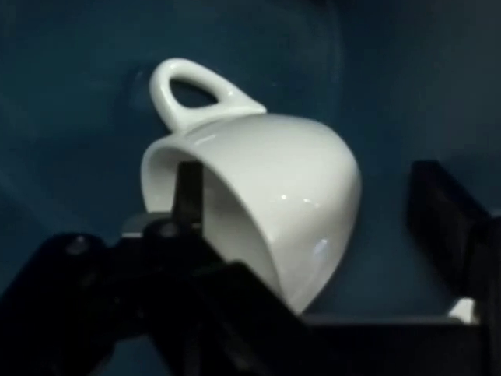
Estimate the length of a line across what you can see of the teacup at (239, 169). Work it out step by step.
Real size ≈ 6.6 cm
Endpoints: (160, 116), (347, 243)
Size in pixels = √((347 − 160)² + (243 − 116)²) = 226 px
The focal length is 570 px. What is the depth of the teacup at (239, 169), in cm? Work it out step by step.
Depth = focal length × real size ÷ size in pixels = 570 × 6.6 ÷ 226 = 16.6 cm
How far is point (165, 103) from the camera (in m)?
0.17
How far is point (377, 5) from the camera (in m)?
0.17
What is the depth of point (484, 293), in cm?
10.6
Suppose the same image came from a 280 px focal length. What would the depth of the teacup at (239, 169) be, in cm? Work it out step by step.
Depth = focal length × real size ÷ size in pixels = 280 × 6.6 ÷ 226 = 8.2 cm
